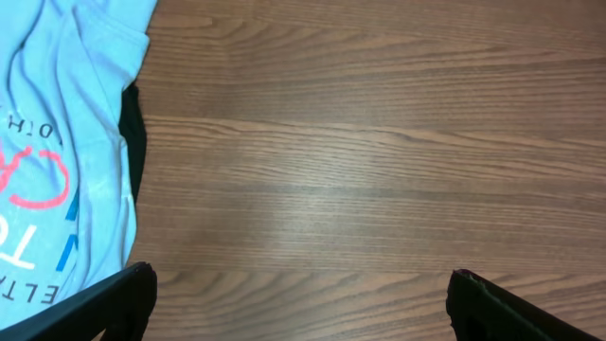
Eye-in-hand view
How much farther forward along the gripper's pointing direction is the light blue T-shirt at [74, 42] than the fingertips?
Options: 257 mm | 171 mm
257 mm
From the wrist camera, does the light blue T-shirt show up left or right of the gripper?
Options: right | left
left
In the tool frame, where vertically is the light blue T-shirt compared with the gripper's line of pointing?
Options: down 54 mm | up 54 mm
up 54 mm
